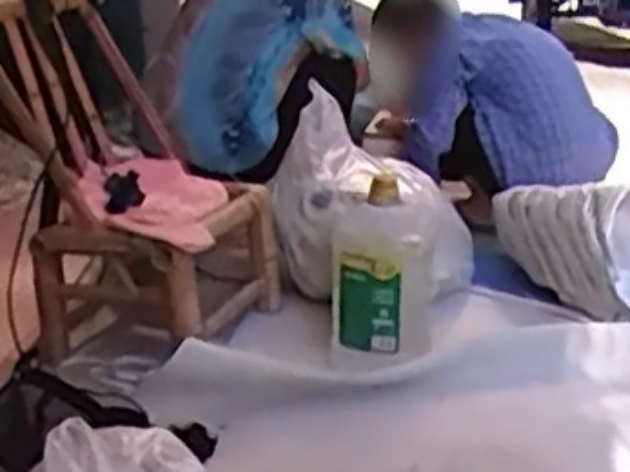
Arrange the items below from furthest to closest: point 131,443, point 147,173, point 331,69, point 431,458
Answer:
point 331,69
point 147,173
point 431,458
point 131,443

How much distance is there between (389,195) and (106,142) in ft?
1.82

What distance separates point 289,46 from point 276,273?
569 mm

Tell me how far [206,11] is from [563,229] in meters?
0.94

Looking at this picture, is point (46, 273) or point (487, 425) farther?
point (46, 273)

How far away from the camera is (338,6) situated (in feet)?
8.06

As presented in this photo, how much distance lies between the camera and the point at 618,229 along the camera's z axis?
1927 millimetres

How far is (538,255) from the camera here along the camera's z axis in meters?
2.13

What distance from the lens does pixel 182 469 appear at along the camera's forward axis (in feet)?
3.23

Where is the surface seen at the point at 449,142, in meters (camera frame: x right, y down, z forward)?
(0.322, -0.224, 2.545)

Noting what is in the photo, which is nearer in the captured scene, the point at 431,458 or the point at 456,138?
the point at 431,458

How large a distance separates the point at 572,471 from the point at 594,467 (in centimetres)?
3.2

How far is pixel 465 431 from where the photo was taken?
1614 millimetres

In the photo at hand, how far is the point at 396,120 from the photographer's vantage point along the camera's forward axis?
8.815 feet

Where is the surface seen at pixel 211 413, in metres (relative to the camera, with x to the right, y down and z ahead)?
(-0.161, 0.278, 1.703)

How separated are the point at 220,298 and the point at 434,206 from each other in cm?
48.2

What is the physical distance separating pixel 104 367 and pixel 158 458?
33.10 inches

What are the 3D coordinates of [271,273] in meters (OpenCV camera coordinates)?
(-0.083, 0.072, 2.098)

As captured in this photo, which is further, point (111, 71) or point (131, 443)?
point (111, 71)

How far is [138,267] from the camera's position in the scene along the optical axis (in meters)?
1.76

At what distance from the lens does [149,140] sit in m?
2.08

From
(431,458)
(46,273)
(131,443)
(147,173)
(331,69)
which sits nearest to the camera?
(131,443)

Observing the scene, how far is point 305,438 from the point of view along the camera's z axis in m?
1.63
